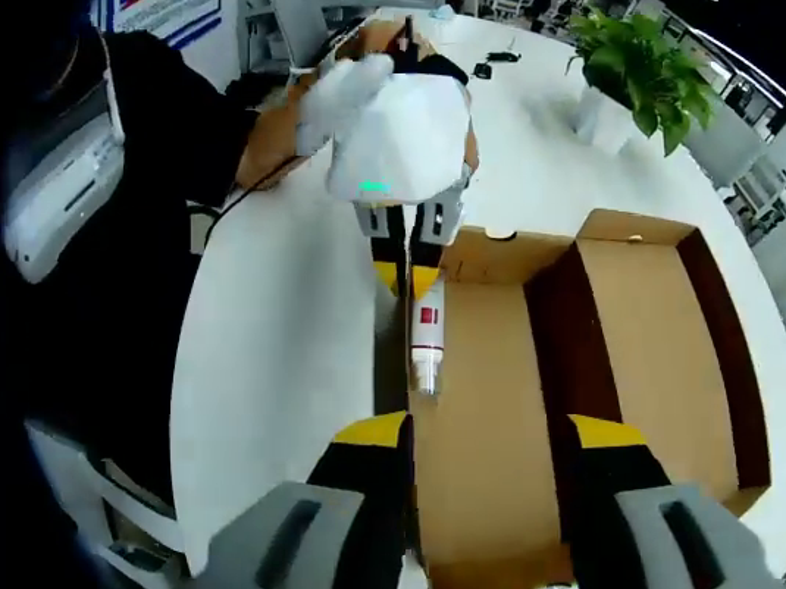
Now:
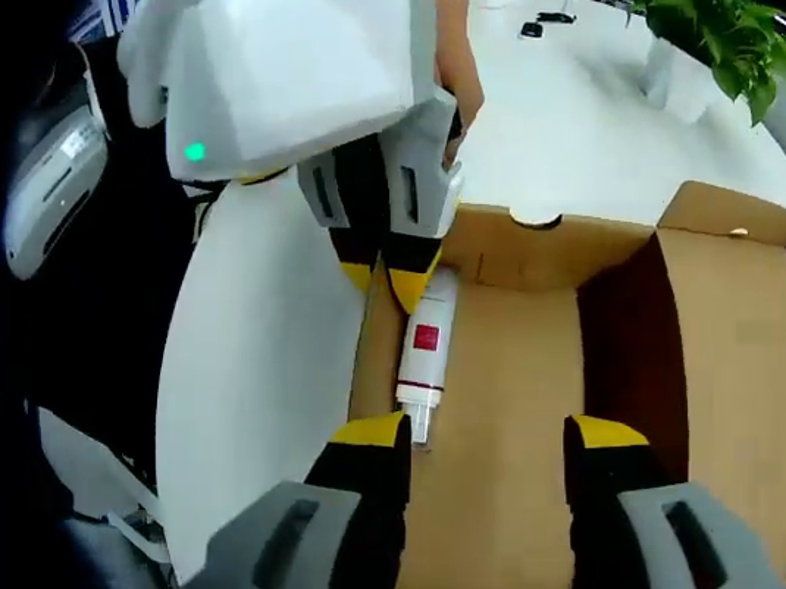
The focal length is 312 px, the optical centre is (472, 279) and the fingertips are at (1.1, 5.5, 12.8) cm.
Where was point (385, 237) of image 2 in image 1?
[411, 238]
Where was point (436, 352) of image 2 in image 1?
[436, 325]
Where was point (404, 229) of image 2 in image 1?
[429, 239]
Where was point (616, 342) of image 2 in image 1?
[555, 322]
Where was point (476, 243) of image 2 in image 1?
[458, 252]
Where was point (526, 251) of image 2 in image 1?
[490, 256]
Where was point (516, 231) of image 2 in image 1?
[486, 243]
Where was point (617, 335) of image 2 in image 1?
[555, 316]
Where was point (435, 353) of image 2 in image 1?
[435, 325]
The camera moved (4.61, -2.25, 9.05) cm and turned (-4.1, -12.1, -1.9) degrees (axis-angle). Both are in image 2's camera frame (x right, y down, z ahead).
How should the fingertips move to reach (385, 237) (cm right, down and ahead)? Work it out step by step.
In image 1: (411, 238)
Lens distortion: small
With the camera's turn undone = (411, 238) rotated by (4.1, 12.1, 1.9) degrees = (479, 215)
Disparity in x = 479 − 385 = 94 px
Pixels from centre = 479 − 472 = 7 px
Depth = (focal length × move right − pixels from centre × move ahead) / disparity = (312 × 4.61 − 7 × 9.05) / 94 = (1438.32 − 63.35) / 94 = 1374.97 / 94 = 14.6 cm
Right of the camera ≈ -4.2 cm
Down from the camera ≈ -2.1 cm
Offset = (right, down, depth) − fingertips = (-4.2, -2.1, 14.6) − (1.1, 5.5, 12.8) = (-5.3, -7.6, 1.8) cm
Would the fingertips close on that exact spot? no
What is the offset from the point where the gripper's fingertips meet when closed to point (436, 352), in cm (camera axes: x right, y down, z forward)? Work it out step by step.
In image 1: (436, 325)
Lens distortion: small
With the camera's turn undone = (436, 325) rotated by (4.1, 12.1, 1.9) degrees = (501, 302)
Disparity in x = 501 − 436 = 65 px
Pixels from centre = 501 − 472 = 29 px
Depth = (focal length × move right − pixels from centre × move ahead) / disparity = (312 × 4.61 − 29 × 9.05) / 65 = (1438.32 − 262.45) / 65 = 1175.87 / 65 = 18.1 cm
Right of the camera = (x − centre x) × depth / focal length = (436 − 472) × 18.1 / 312 = -2.1 cm
Down from the camera = (y − centre y) × depth / focal length = (352 − 279) × 18.1 / 312 = 4.2 cm
Offset = (right, down, depth) − fingertips = (-2.1, 4.2, 18.1) − (1.1, 5.5, 12.8) = (-3.2, -1.3, 5.3) cm
Would the fingertips close on that exact spot? no
